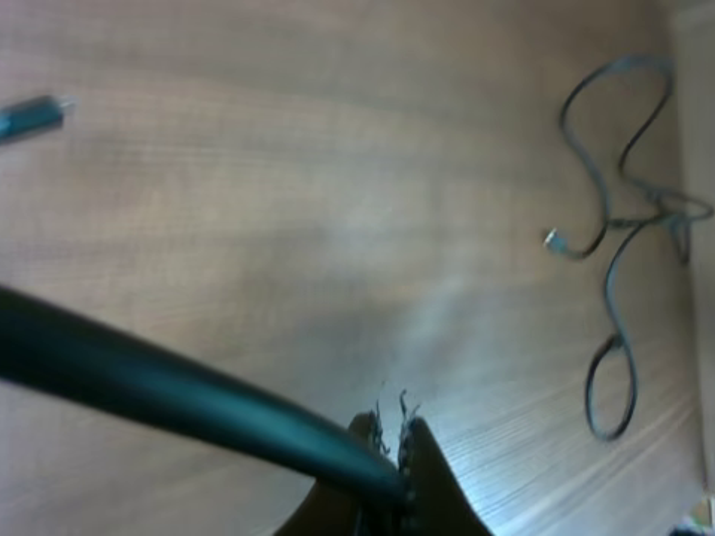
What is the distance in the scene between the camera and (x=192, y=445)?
0.284m

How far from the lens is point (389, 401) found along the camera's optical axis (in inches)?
14.50

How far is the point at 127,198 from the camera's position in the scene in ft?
0.887

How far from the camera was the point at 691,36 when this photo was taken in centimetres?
70.3

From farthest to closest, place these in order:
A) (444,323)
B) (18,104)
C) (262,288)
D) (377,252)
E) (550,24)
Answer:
1. (550,24)
2. (444,323)
3. (377,252)
4. (262,288)
5. (18,104)

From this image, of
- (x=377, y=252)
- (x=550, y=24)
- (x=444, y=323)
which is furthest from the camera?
(x=550, y=24)

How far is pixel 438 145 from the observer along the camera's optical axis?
1.349 feet

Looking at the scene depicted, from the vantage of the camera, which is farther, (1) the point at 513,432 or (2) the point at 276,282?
(1) the point at 513,432

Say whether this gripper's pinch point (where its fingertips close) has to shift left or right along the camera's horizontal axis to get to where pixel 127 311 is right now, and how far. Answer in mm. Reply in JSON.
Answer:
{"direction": "left", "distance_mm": 129}

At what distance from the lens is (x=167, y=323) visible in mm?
279

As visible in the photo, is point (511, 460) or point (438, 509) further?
point (511, 460)

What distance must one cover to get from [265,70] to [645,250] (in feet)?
1.876

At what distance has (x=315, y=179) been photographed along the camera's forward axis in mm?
338

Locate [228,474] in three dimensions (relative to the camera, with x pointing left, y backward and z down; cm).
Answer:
(7.7, -29.5, 12.4)

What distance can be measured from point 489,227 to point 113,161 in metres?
0.310

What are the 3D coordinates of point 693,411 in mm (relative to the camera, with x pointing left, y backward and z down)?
(-535, -724, 229)

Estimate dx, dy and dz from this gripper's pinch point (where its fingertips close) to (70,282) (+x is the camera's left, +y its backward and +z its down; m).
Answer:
(0.150, -0.158, -0.027)

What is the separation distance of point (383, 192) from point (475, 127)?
13.4 centimetres

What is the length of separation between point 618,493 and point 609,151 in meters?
0.430

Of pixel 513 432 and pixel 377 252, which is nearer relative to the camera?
pixel 377 252

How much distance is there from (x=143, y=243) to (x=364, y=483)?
244 mm

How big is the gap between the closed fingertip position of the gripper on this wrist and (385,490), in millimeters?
27

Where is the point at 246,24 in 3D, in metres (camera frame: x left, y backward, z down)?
(0.071, -0.314, -0.156)

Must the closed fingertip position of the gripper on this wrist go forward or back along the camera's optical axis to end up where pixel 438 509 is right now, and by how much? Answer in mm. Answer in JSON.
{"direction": "back", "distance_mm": 36}

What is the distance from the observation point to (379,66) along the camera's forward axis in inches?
14.85

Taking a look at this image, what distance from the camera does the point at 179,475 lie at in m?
0.279

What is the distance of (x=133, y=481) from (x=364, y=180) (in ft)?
0.787
